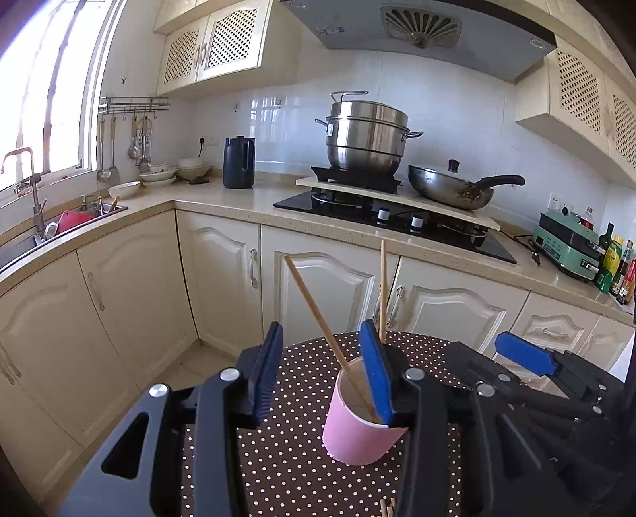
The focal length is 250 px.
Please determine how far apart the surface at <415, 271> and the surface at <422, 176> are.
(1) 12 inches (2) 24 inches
1
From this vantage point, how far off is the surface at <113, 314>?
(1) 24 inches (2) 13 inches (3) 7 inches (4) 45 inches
1
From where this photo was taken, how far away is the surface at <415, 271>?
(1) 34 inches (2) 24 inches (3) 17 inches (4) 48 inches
2
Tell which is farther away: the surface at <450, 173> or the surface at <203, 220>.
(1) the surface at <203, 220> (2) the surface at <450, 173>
1
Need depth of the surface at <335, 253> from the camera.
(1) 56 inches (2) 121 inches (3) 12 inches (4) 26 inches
4
